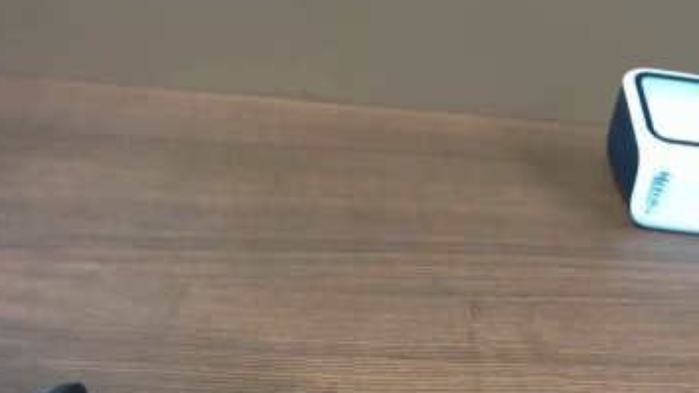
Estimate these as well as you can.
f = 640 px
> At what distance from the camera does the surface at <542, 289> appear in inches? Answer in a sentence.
The camera sees the surface at <542, 289> at a depth of 15.6 inches.
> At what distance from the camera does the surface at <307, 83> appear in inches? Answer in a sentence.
The camera sees the surface at <307, 83> at a depth of 24.3 inches.
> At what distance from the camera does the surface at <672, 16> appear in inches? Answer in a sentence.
The camera sees the surface at <672, 16> at a depth of 22.1 inches.
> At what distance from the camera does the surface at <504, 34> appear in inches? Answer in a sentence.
The camera sees the surface at <504, 34> at a depth of 22.9 inches.
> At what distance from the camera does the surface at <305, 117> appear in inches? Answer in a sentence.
The camera sees the surface at <305, 117> at a depth of 23.3 inches.
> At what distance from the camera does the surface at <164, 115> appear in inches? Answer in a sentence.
The camera sees the surface at <164, 115> at a depth of 22.8 inches.
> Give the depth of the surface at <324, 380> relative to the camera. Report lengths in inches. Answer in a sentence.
The surface at <324, 380> sits 12.9 inches from the camera.
